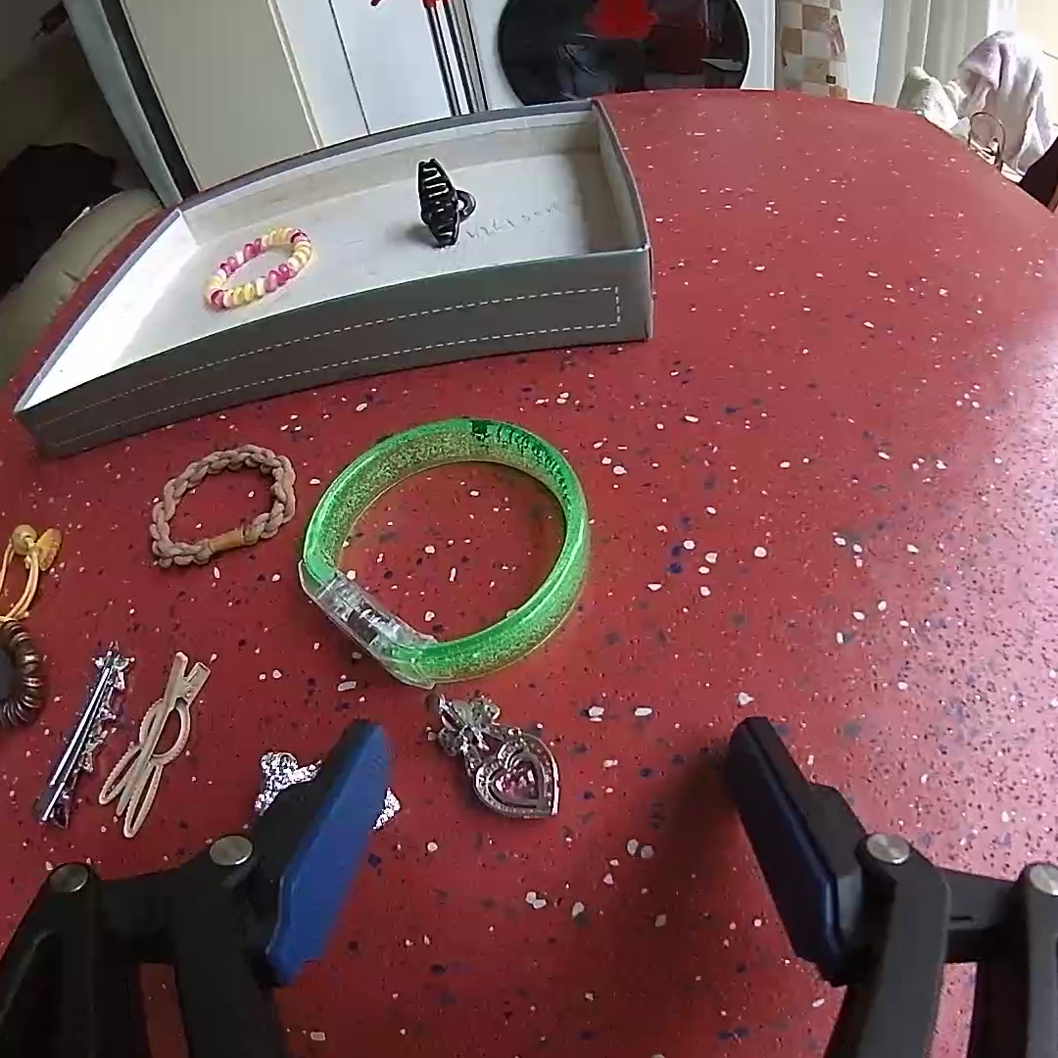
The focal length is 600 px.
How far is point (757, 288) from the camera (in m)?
0.206
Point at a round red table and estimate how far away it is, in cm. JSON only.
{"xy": [916, 496], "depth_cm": 15.0}
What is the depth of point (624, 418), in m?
0.177
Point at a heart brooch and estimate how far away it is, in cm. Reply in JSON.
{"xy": [509, 770], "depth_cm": 12.4}
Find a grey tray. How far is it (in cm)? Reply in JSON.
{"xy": [338, 339], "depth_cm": 18.6}
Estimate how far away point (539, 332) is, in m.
0.189
